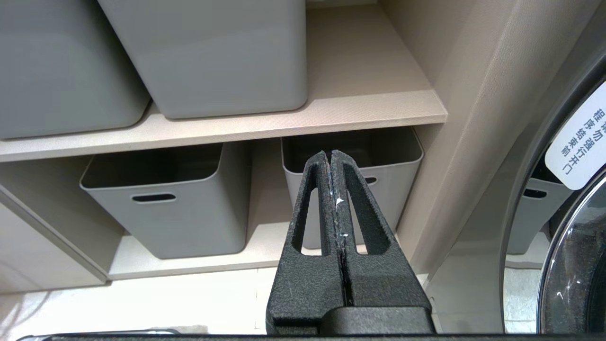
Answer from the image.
the spot at pixel column 264, row 55 camera distance: 39.4 cm
the spot at pixel column 544, row 301 camera distance: 29.1 cm
the spot at pixel column 227, row 73 camera distance: 41.2 cm
the spot at pixel column 71, row 169 camera distance: 64.1 cm
the spot at pixel column 387, row 78 camera distance: 52.3 cm
the spot at pixel column 198, row 85 camera distance: 42.4 cm
